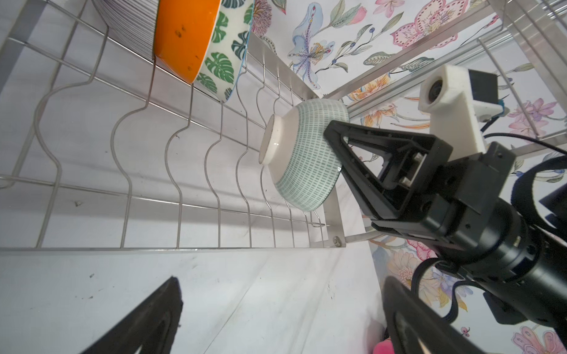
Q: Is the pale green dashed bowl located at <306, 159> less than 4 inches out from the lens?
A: No.
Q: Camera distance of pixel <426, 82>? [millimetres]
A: 193
